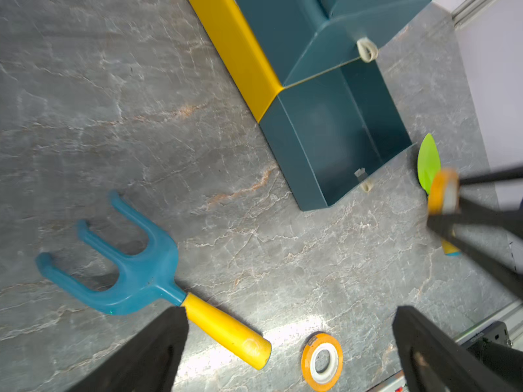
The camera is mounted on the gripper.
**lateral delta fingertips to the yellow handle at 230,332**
Probably 5.4 centimetres left.

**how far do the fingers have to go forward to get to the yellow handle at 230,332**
6.9 centimetres from the fingertips.

